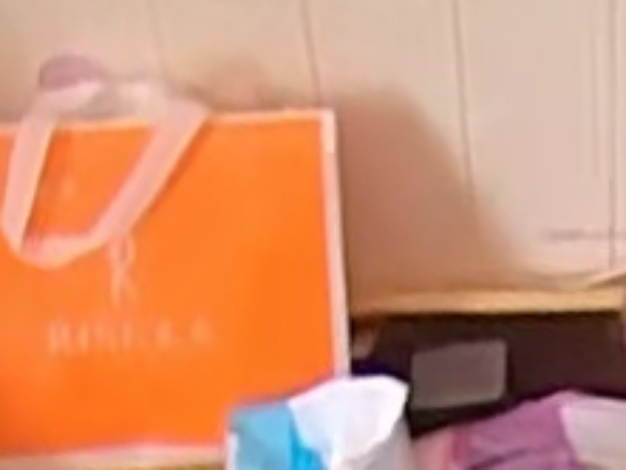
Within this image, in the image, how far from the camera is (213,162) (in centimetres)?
122.9

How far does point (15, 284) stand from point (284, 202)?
20.3cm

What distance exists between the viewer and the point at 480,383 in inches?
49.38

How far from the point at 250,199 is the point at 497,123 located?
19.9 cm

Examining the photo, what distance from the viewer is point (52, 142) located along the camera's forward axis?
125.0cm

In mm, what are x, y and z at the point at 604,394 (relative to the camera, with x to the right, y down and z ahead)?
(218, 120, 1245)

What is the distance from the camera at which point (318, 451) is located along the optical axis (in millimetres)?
1186

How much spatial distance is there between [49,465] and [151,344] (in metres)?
0.119

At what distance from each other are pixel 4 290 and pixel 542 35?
43.5 centimetres

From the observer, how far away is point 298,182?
1.236m

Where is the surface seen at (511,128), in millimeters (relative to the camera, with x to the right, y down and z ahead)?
(151, -81, 1275)

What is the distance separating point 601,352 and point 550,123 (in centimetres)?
17.8

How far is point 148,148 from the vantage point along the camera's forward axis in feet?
4.055

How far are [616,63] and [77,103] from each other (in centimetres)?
39.9

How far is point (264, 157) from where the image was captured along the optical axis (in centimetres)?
122.7

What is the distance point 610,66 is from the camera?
3.979ft

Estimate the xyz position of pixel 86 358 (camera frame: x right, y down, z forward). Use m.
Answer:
(-0.166, 0.090, 1.254)

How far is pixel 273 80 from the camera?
4.291 feet
